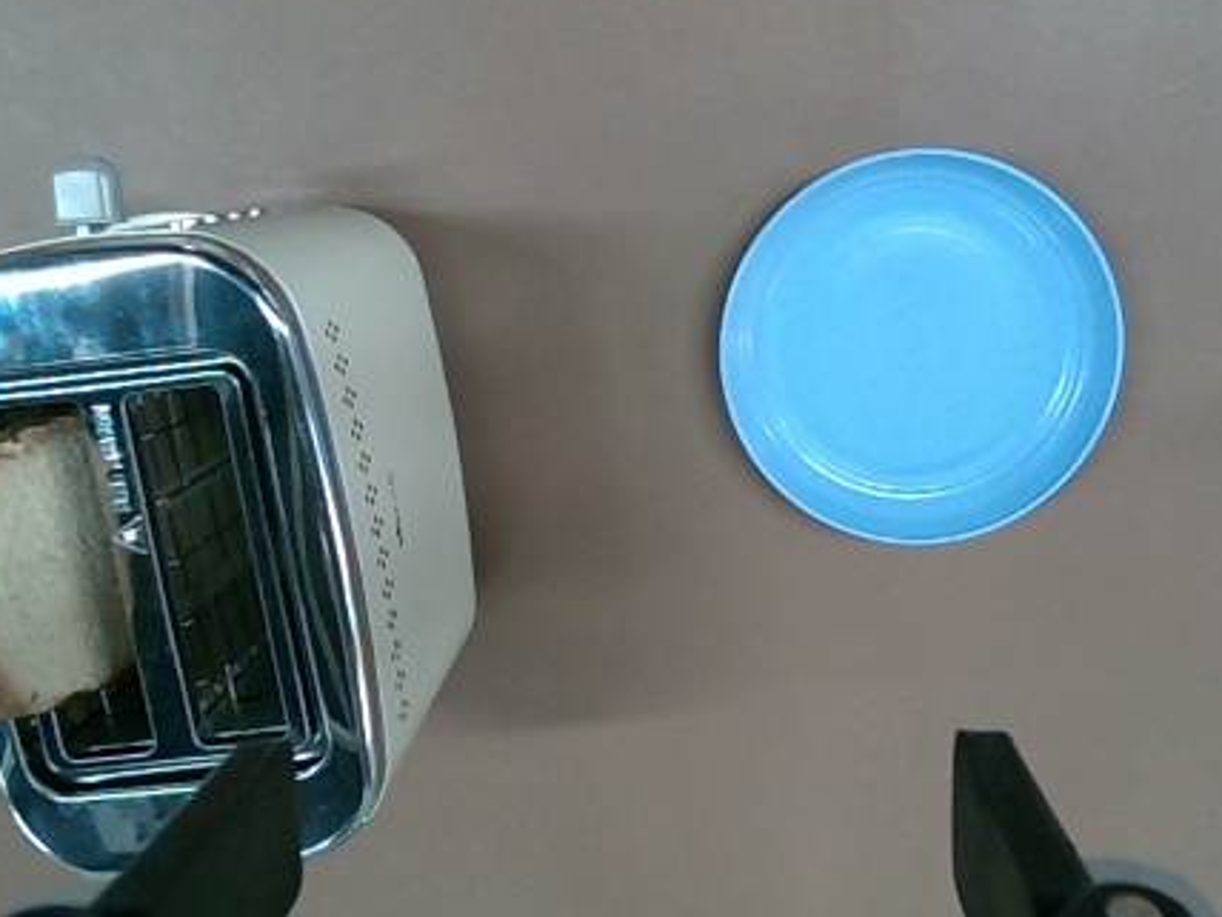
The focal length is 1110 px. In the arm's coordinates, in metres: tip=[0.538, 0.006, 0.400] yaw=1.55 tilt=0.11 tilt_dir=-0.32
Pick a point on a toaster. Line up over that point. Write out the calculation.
Toaster: pixel (246, 355)
Going straight down, the gripper lands at: (708, 306)
Gap right in the image ≈ -0.156 m
Gap up in the image ≈ 0.015 m (as if seen from straight overhead; perspective puts the point's pixel below the landing spot)
Image right, in the arm's axes = (cos(yaw), sin(yaw)) = (cos(1.55), sin(1.55)) = (0.021, 1.000)
Image up, in the arm's axes = (-sin(yaw), cos(yaw)) = (-1.000, 0.021)
Move = gap right × image right + gap up × image up = -0.156 × (0.021, 1.000) + 0.015 × (-1.000, 0.021) = (-0.018, -0.156) m
Target = tip + move = (0.538, 0.006) + (-0.018, -0.156) = (0.520, -0.150) m
Length of the move = √((-0.018)² + (-0.156)²) = 0.157 m
Lined up to begin with (within 0.02 m)? 0.157 ≥ 0.02, so no
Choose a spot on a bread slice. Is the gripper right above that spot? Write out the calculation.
Bread slice: pixel (18, 575)
Going straight down, the gripper lands at: (708, 306)
Gap right in the image ≈ -0.233 m
Gap up in the image ≈ -0.057 m
Image right, in the arm's axes = (cos(yaw), sin(yaw)) = (cos(1.55), sin(1.55)) = (0.021, 1.000)
Image up, in the arm's axes = (-sin(yaw), cos(yaw)) = (-1.000, 0.021)
Move = gap right × image right + gap up × image up = -0.233 × (0.021, 1.000) + (-0.057) × (-1.000, 0.021) = (0.052, -0.234) m
Target = tip + move = (0.538, 0.006) + (0.052, -0.234) = (0.590, -0.228) m
Length of the move = √(0.052² + (-0.234)²) = 0.240 m
Lined up (within 0.02 m)? 0.240 ≥ 0.02, so no
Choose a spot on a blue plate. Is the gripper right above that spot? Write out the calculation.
Blue plate: pixel (926, 324)
Going straight down, the gripper lands at: (708, 306)
Gap right in the image ≈ 0.110 m
Gap up in the image ≈ -0.010 m
Image right, in the arm's axes = (cos(yaw), sin(yaw)) = (cos(1.55), sin(1.55)) = (0.021, 1.000)
Image up, in the arm's axes = (-sin(yaw), cos(yaw)) = (-1.000, 0.021)
Move = gap right × image right + gap up × image up = 0.110 × (0.021, 1.000) + (-0.010) × (-1.000, 0.021) = (0.012, 0.110) m
Target = tip + move = (0.538, 0.006) + (0.012, 0.110) = (0.550, 0.116) m
Length of the move = √(0.012² + 0.110²) = 0.111 m
Lined up (within 0.02 m)? 0.111 ≥ 0.02, so no
